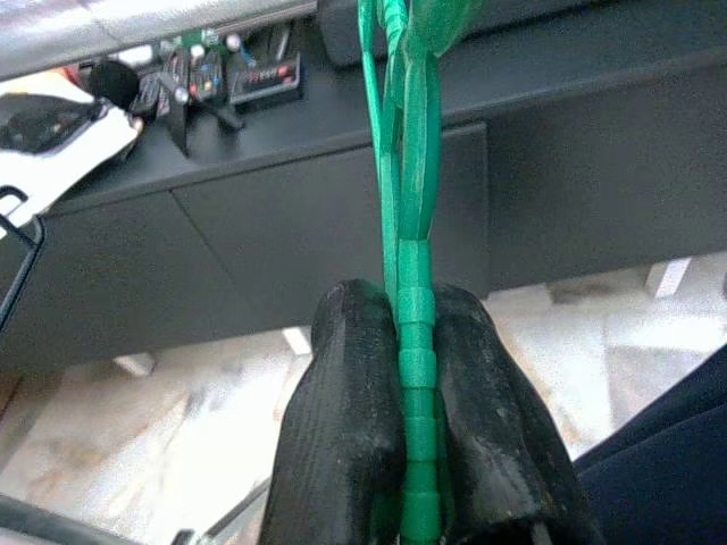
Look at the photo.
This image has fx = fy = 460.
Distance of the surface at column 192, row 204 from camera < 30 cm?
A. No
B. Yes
A.
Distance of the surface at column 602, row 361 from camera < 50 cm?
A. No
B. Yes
A.
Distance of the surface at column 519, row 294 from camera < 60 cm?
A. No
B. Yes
A.
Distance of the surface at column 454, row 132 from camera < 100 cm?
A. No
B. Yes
B.
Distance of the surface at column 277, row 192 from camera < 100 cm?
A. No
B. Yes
B.
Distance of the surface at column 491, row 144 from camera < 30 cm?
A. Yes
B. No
B.
